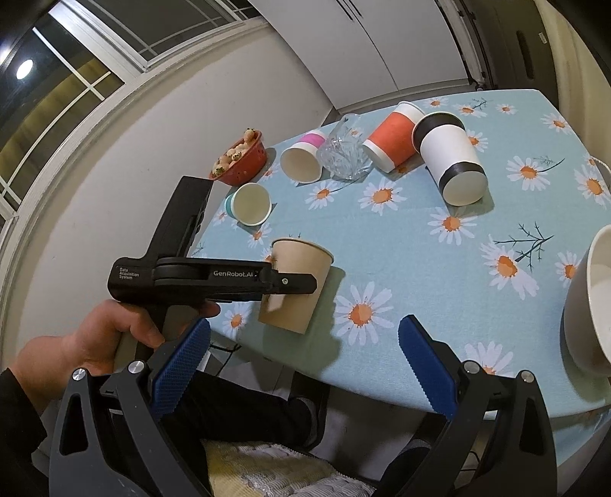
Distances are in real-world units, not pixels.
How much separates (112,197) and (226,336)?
0.653 m

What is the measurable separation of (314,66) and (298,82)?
0.188 meters

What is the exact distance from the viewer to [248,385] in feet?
2.477

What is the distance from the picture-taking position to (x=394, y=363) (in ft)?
0.572

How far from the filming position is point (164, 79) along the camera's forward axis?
0.627 metres

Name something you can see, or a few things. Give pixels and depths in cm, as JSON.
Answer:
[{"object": "pink cup", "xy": [304, 157], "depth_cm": 36.3}, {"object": "red bowl", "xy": [241, 161], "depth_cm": 51.3}]

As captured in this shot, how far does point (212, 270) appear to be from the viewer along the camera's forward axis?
0.150 metres

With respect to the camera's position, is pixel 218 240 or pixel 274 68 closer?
pixel 218 240

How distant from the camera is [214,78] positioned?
2.661 ft

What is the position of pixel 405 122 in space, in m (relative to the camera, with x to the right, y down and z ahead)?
(0.132, -0.169, 0.246)

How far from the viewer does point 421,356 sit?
8.3 cm

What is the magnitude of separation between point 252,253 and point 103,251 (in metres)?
0.584

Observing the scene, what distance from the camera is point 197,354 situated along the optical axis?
3.71 inches

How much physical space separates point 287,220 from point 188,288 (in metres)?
0.256

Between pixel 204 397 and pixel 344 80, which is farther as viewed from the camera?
pixel 344 80

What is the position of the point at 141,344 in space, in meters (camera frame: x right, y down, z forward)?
(-0.127, 0.071, 0.143)

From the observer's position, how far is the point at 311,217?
1.142ft

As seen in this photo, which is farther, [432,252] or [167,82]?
[167,82]
